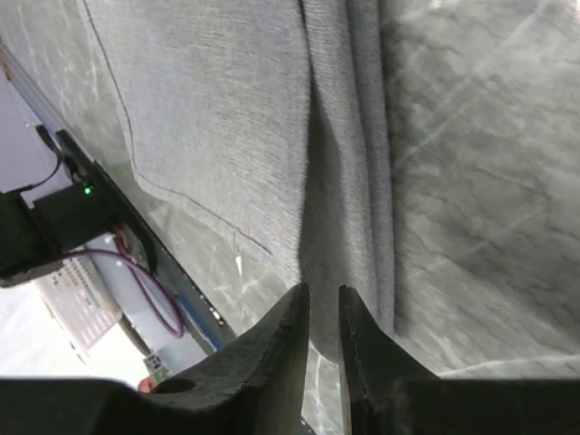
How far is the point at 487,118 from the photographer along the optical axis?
0.118 meters

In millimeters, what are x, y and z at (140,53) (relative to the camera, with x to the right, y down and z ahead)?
(-80, -88, 275)

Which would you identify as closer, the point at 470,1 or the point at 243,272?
the point at 470,1

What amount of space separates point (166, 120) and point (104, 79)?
3.98 inches

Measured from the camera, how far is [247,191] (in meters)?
0.235

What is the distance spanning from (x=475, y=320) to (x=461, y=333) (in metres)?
0.011

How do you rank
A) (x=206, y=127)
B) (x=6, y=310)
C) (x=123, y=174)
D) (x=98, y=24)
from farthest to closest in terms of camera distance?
(x=6, y=310)
(x=123, y=174)
(x=98, y=24)
(x=206, y=127)

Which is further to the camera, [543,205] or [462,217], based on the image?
[462,217]

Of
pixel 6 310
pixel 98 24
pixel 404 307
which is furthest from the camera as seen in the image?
pixel 6 310

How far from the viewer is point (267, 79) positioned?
17.2cm

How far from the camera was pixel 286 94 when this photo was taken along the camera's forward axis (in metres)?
0.164

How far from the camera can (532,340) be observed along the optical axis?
5.47 inches

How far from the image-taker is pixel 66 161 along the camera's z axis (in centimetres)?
57.3

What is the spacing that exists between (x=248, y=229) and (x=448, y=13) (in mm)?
164

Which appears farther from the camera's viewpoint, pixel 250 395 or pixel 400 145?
pixel 400 145

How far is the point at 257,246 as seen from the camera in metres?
0.256

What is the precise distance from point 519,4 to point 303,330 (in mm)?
93

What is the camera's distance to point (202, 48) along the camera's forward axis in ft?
0.677

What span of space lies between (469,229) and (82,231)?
1.542 feet

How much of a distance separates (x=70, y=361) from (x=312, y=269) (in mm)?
2732

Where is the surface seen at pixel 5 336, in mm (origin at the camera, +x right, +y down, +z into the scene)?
(-1436, 606, 2580)

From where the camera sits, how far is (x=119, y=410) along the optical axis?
0.035m

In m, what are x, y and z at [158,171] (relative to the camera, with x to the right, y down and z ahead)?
(-0.088, -0.031, 0.341)
